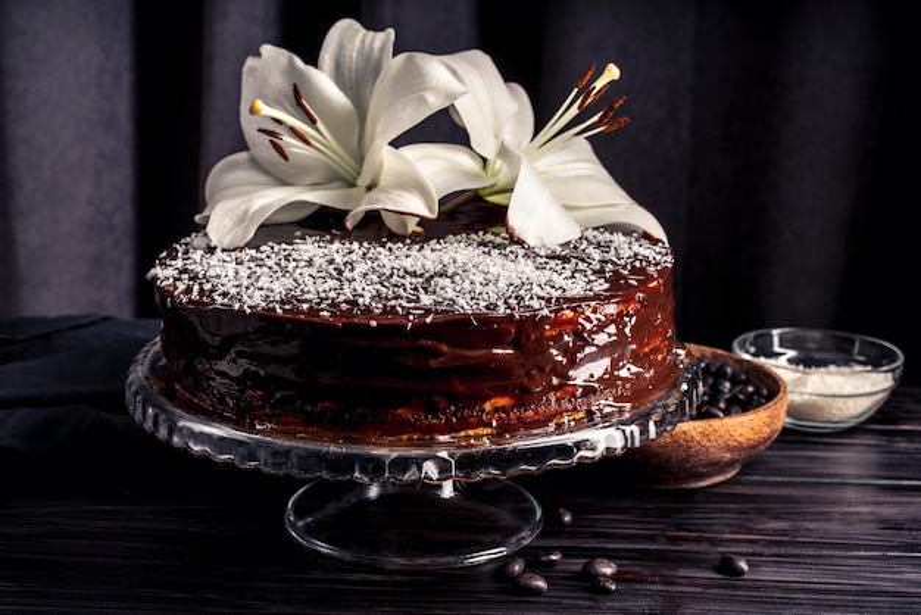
[INFO] which farther the small glass bowl seen at (x=826, y=372) or the chocolate cake seen at (x=414, y=258): The small glass bowl.
[INFO] distance camera to the wooden bowl seen at (x=711, y=436): 102 cm.
[INFO] camera range to the shredded coconut in bowl seen at (x=833, y=392): 115 cm.
[INFO] distance camera to point (x=695, y=27): 141 cm.
[INFO] point (x=496, y=34) range from camera: 143 cm.
[INFO] depth of point (x=901, y=6): 138 cm.
[INFO] point (x=80, y=19) depth estimate: 144 cm.
